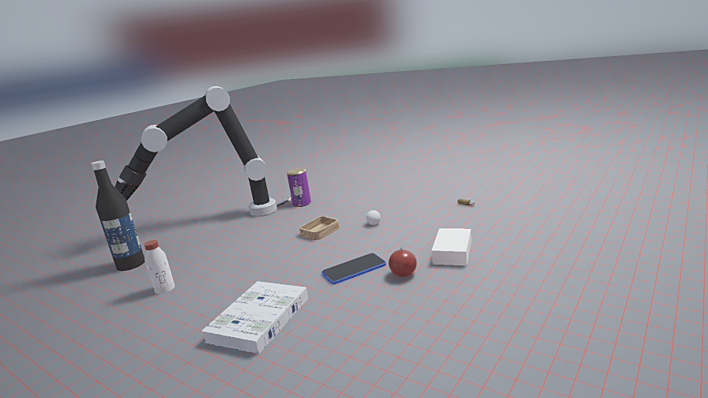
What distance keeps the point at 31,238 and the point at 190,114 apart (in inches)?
31.45

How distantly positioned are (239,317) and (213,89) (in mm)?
747

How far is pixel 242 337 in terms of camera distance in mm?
851

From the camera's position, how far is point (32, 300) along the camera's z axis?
1164mm

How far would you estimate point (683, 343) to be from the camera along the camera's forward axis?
0.733 metres

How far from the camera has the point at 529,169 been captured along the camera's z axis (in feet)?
5.344

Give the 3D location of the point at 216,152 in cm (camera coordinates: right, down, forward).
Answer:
(-77.4, -26.1, 258.7)

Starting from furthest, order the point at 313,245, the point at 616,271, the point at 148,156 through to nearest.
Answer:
the point at 148,156 > the point at 313,245 > the point at 616,271

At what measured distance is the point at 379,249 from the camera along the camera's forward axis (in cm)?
118.6

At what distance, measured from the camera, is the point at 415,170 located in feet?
5.886

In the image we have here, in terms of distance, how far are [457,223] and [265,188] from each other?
0.641m

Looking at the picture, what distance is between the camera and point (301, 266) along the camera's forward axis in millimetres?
1151

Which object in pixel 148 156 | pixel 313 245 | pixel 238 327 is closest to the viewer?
pixel 238 327

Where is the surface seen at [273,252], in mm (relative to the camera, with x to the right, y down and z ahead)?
(-221, 146, 1251)

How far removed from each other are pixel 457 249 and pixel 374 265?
19.7cm

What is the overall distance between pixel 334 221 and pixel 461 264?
44.0 centimetres

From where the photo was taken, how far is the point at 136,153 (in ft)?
4.442

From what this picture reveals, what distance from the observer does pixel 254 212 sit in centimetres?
152.3

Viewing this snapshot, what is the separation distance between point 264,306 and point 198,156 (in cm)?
180.1

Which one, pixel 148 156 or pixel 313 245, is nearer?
pixel 313 245

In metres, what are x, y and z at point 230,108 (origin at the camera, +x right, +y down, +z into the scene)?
(-0.382, -0.280, 1.417)

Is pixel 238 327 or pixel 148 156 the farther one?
pixel 148 156
